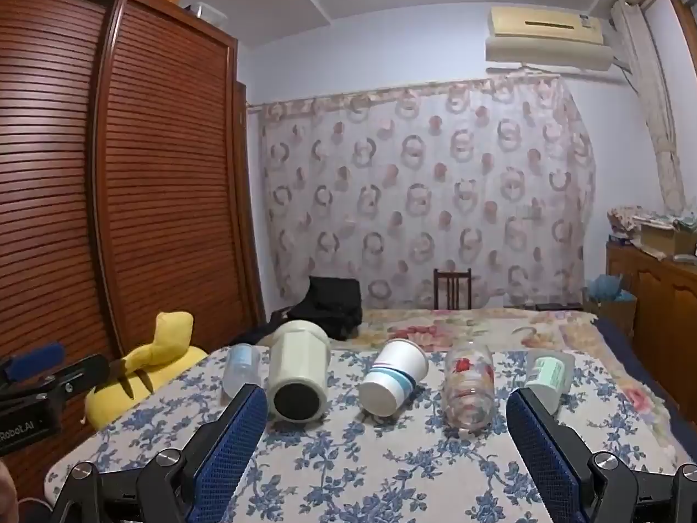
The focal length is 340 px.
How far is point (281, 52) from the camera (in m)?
2.022
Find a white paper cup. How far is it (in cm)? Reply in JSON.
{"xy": [400, 354], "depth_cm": 41.0}
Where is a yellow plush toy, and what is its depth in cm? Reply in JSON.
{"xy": [149, 367], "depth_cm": 68.0}
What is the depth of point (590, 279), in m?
1.997
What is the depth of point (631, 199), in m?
1.795
